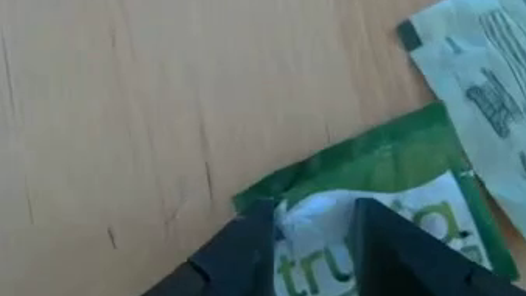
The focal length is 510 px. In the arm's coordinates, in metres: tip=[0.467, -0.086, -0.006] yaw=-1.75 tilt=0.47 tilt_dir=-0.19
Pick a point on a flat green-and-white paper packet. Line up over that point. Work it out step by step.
Flat green-and-white paper packet: at (321, 265)
Spot straight below the gripper: (299, 223)
Offset right in the picture ≈ 0.005 m
Offset up in the picture ≈ -0.009 m
Picture right, in the arm's axes = (cos(yaw), sin(yaw)) = (cos(-1.75), sin(-1.75)) = (-0.178, -0.984)
Picture up, in the arm's axes = (-sin(yaw), cos(yaw)) = (0.984, -0.178)
Move = offset right × picture right + offset up × picture up = 0.005 × (-0.178, -0.984) + (-0.009) × (0.984, -0.178) = (-0.010, -0.003) m
Target = tip + move = (0.467, -0.086) + (-0.010, -0.003) = (0.457, -0.089) m
Distance to move = √((-0.010)² + (-0.003)²) = 0.010 m
Lined up before moving (within 0.02 m)? 0.010 < 0.02, so yes
